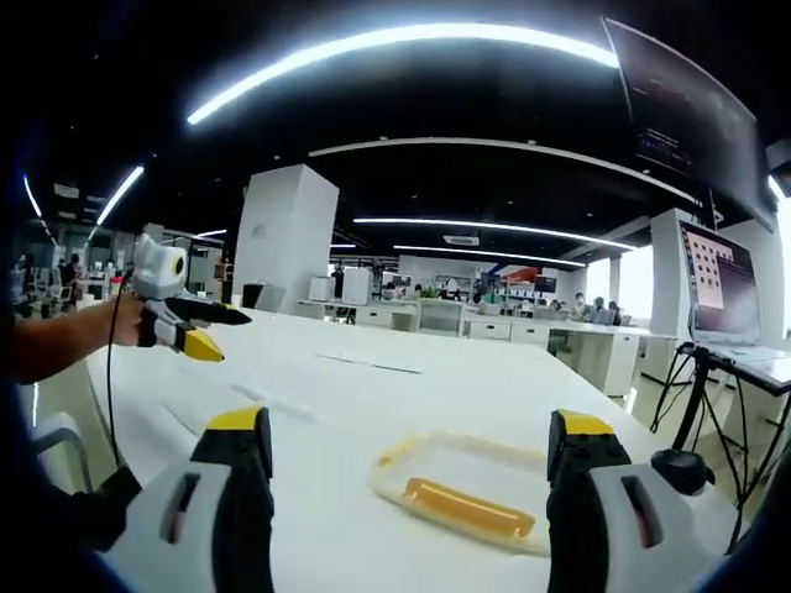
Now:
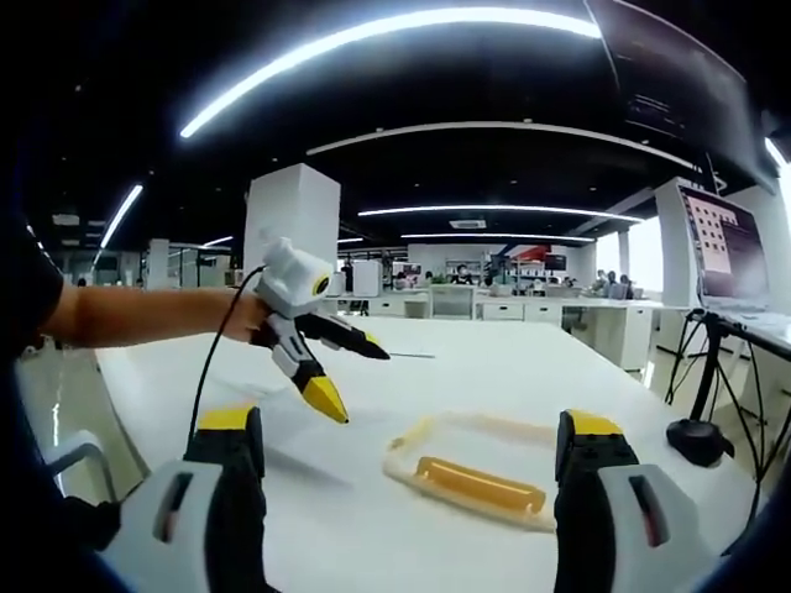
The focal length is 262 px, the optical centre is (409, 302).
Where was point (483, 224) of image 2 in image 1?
[477, 241]
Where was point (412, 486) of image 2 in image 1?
[400, 505]
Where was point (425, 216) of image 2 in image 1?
[420, 229]
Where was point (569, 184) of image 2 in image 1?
[565, 208]
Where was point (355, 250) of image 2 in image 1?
[346, 256]
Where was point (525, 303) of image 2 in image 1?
[513, 323]
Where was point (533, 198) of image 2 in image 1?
[528, 219]
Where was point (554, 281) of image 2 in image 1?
[542, 302]
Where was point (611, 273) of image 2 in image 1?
[598, 299]
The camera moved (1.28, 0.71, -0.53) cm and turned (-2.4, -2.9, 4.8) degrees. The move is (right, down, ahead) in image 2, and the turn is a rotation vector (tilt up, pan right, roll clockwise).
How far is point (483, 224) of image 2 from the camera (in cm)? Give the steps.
Same point in image 1: (477, 241)
Lens distortion: small
Corrected for the turn = (477, 241) rotated by (2.4, 2.9, -4.8) degrees = (486, 222)
Shift in x = 486 - 483 = 3 px, too small to triangulate
Depth ≈ 510.4 cm
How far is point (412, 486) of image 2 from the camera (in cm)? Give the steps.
Same point in image 1: (400, 505)
Lens distortion: too large to triangulate
Depth ≈ 19.5 cm
